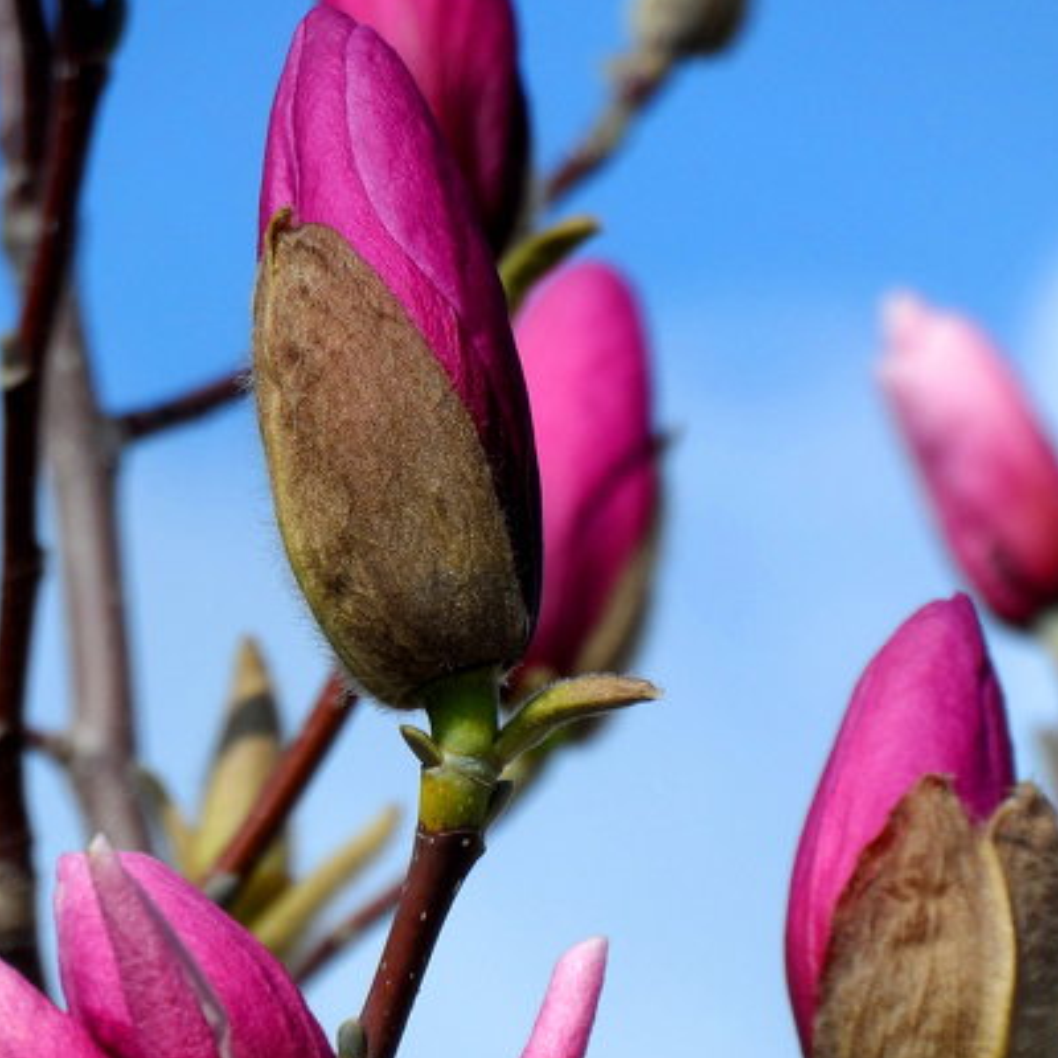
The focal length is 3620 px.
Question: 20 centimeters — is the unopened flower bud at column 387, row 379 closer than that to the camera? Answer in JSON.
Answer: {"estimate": false}

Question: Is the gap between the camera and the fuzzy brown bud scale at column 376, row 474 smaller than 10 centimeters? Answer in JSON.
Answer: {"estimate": false}

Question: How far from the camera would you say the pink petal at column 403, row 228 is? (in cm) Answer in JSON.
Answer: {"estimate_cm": 30.3}

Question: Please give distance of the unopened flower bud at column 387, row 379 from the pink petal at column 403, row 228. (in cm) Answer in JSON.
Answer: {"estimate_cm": 1.5}

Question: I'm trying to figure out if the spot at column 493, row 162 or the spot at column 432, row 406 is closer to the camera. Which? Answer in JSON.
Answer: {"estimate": "spot at column 432, row 406"}

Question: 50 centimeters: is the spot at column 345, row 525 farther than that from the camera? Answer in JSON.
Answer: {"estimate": false}

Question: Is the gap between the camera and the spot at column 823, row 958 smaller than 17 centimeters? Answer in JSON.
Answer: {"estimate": false}

